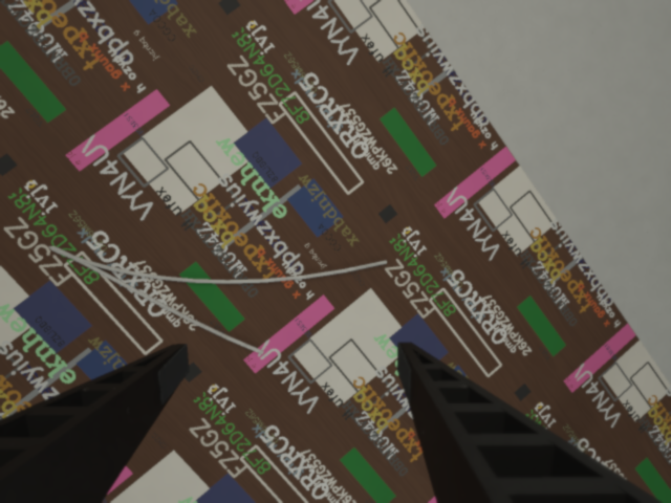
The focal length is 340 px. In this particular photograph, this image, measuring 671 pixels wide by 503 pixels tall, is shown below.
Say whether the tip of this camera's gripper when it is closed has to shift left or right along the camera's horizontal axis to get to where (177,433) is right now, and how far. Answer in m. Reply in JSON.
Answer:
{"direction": "left", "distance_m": 0.149}

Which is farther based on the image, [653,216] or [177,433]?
[653,216]

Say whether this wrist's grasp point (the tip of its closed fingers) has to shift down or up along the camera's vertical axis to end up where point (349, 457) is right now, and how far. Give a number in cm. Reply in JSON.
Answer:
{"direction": "down", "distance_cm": 19.0}

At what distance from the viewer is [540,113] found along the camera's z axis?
1.302m

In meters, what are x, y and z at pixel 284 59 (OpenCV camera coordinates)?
(-0.053, -0.200, 0.353)

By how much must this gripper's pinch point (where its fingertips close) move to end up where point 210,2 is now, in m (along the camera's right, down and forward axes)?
(-0.110, -0.289, 0.213)

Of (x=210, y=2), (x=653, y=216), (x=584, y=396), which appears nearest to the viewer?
(x=210, y=2)

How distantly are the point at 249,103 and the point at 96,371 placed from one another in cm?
31.2

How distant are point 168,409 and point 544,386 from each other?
0.427 m

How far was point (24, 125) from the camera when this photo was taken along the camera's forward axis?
324 mm

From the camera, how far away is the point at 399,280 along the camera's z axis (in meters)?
0.379

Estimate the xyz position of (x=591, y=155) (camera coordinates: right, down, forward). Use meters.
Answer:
(1.008, -0.377, 1.337)

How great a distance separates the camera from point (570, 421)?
41.4 cm

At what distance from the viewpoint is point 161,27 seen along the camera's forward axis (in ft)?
1.103

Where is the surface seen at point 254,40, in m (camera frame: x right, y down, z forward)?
(-0.083, -0.216, 0.348)

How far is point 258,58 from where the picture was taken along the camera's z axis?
0.349m

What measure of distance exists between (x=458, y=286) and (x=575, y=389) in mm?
198

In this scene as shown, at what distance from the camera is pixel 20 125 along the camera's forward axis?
0.324m

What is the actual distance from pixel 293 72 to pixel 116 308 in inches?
11.84

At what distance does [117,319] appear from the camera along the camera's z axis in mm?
342

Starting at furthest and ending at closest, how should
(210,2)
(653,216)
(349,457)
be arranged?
(653,216) → (349,457) → (210,2)

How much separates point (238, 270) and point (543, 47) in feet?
4.981

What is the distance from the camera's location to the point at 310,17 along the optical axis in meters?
0.354

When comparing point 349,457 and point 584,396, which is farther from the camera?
point 584,396

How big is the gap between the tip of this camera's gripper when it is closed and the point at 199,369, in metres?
0.273

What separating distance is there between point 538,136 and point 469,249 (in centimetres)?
119.4
